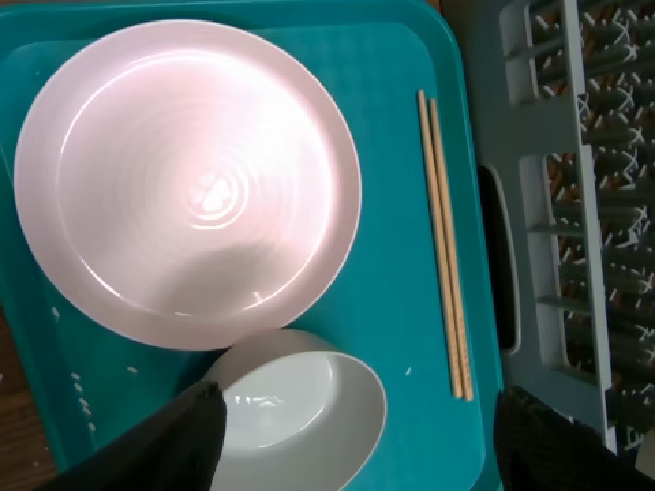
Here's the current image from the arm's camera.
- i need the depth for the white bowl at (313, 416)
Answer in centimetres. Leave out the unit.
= 31.0
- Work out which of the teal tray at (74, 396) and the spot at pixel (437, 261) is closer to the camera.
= teal tray at (74, 396)
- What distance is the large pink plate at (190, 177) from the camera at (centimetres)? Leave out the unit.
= 27.4
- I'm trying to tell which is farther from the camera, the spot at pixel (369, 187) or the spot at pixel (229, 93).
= spot at pixel (369, 187)
